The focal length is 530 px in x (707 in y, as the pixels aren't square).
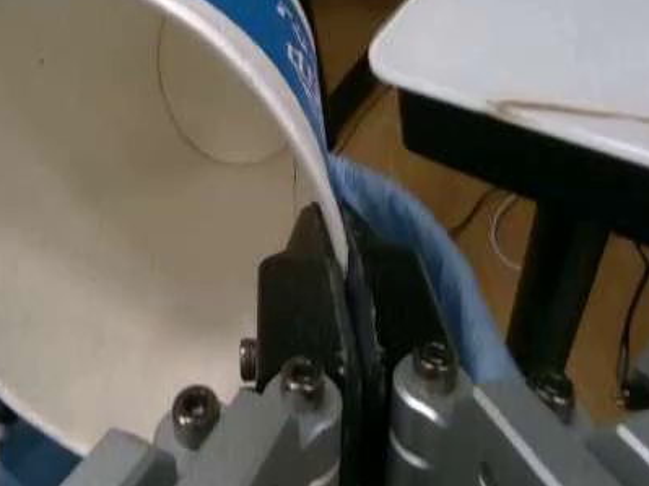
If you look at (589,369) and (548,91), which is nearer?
(548,91)

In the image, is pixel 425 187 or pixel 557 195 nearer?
pixel 557 195

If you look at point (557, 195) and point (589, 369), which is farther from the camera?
point (589, 369)

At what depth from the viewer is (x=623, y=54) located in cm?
24.6

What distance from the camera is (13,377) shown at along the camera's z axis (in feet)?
0.490

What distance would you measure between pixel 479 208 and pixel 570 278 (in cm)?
91.6

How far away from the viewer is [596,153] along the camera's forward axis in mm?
232

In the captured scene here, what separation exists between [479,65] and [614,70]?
0.058 m

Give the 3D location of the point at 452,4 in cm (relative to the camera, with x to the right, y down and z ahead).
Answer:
(7.2, -10.2, 30.1)

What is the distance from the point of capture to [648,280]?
1072 millimetres

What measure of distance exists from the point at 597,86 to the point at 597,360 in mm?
881

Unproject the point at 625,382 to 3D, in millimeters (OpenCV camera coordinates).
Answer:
(516, 180, 953)

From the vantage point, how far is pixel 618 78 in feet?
0.783

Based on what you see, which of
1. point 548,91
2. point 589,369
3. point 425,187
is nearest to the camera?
point 548,91

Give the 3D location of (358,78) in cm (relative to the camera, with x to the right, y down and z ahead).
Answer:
(9.7, -36.1, 153.4)

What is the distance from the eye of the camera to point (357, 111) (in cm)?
155.2

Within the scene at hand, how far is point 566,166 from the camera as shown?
0.815ft

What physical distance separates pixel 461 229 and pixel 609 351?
0.353 metres

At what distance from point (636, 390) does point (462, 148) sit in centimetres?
82.8

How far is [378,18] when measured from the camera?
1821mm

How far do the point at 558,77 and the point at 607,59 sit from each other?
0.070 ft

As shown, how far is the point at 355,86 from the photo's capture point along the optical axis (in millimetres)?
1521

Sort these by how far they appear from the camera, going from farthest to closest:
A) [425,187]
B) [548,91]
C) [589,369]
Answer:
[425,187] > [589,369] > [548,91]
